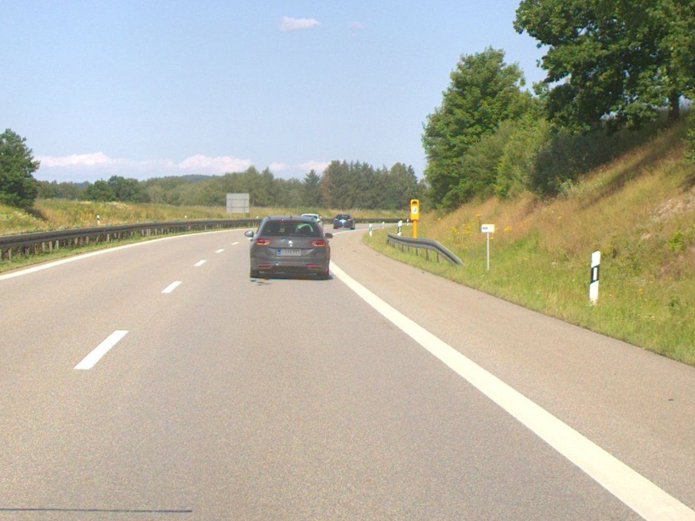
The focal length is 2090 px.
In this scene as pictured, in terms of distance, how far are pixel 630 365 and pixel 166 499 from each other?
1126 centimetres

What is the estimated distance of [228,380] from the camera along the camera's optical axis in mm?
18057

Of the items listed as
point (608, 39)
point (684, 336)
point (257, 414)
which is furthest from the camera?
point (608, 39)

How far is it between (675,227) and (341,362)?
106 ft

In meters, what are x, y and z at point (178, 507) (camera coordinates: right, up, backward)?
(-0.85, -1.23, -10.48)

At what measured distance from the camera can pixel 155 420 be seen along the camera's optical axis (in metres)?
14.6

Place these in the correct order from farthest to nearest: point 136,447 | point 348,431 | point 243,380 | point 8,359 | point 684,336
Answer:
point 684,336
point 8,359
point 243,380
point 348,431
point 136,447

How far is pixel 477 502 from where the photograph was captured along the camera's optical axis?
426 inches

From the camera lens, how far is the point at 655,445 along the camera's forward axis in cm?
1386

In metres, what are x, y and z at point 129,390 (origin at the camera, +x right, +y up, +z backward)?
(-1.76, -1.05, -16.88)

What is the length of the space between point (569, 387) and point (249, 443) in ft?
18.0

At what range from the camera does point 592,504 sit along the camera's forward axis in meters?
11.0

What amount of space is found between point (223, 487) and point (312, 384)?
668cm

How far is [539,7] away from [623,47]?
4010mm

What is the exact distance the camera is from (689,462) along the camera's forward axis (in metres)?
12.9

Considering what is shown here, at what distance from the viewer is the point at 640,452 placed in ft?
43.7

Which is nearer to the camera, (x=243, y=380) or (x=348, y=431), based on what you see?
(x=348, y=431)

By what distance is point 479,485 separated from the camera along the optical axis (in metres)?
11.6

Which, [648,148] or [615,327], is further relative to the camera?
[648,148]

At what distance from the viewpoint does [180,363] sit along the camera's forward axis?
19.5 m

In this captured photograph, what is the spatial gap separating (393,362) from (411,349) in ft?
5.93

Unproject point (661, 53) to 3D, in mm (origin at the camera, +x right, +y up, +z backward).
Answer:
(11253, 7383, -75497)

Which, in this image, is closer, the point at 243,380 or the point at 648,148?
the point at 243,380
